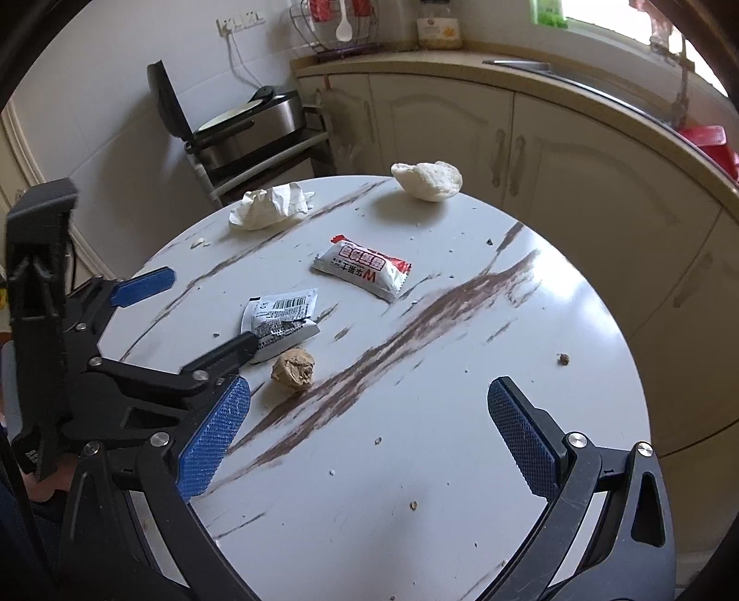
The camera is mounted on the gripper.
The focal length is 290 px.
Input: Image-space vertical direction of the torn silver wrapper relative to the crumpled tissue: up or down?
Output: Down.
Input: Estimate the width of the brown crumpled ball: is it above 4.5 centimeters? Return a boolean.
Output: False
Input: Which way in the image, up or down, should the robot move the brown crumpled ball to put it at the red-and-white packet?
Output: Up.
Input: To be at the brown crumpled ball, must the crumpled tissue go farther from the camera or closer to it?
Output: Closer.
